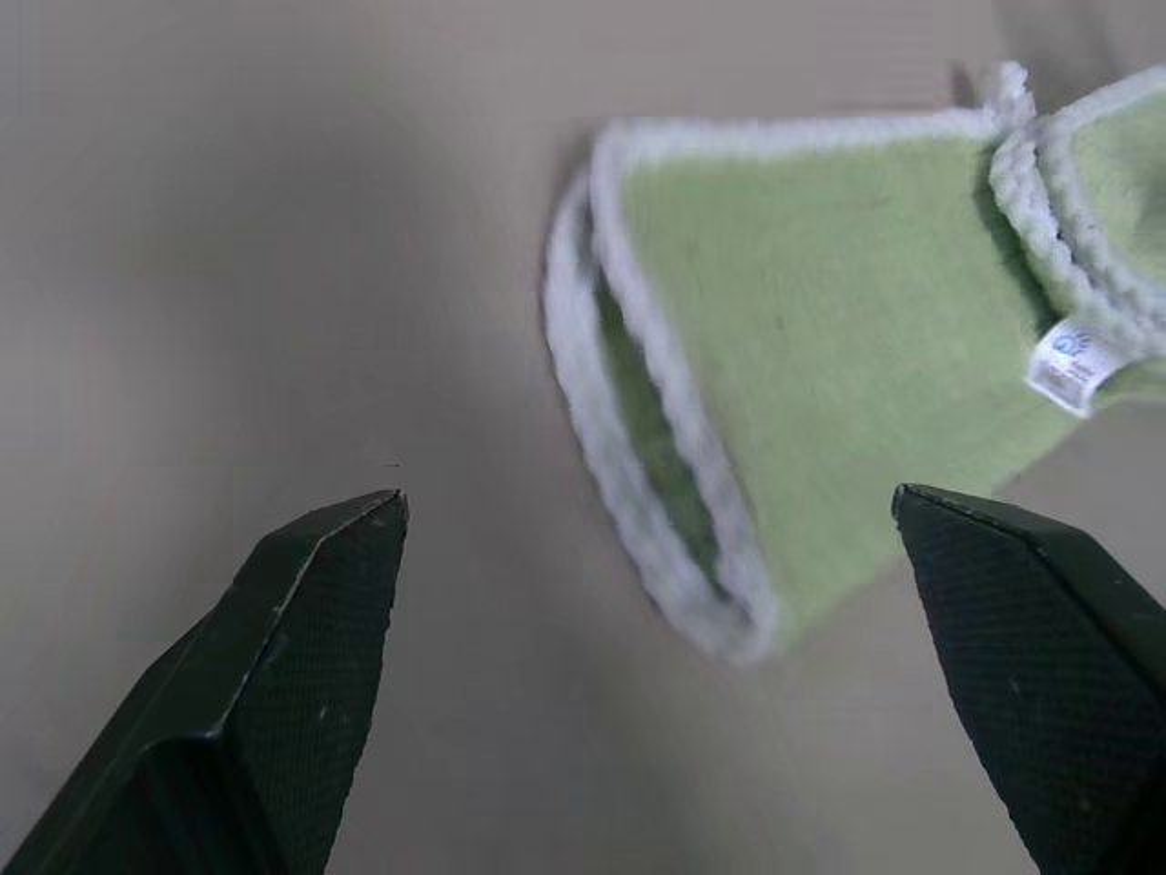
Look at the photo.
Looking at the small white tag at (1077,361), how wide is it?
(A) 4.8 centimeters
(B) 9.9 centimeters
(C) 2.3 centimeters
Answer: C
